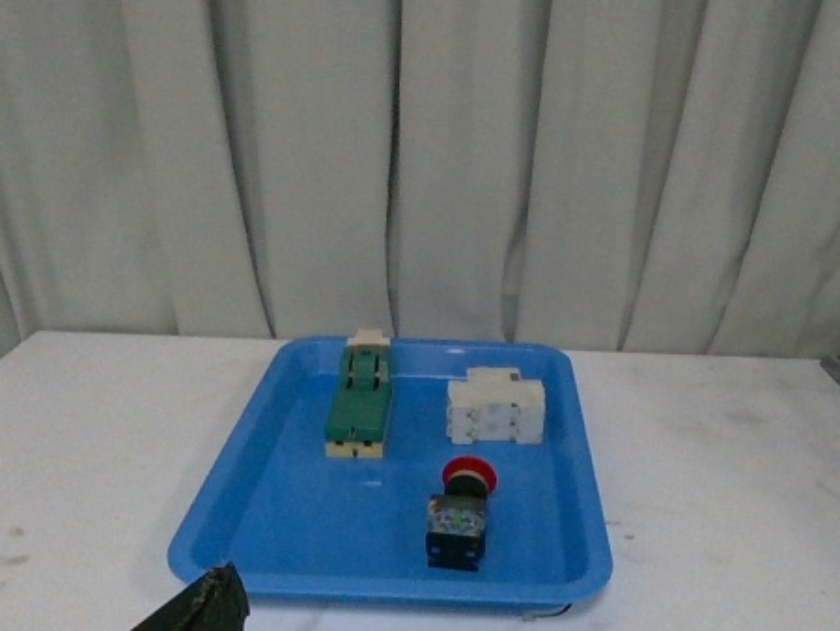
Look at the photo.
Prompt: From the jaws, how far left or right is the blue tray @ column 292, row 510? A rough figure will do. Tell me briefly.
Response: 5 in to the left.

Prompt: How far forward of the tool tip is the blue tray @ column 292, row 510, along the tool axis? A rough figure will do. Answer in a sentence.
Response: It's 13 in.

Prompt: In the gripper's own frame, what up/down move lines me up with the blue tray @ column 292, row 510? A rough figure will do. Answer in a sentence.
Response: Move 10 in down.

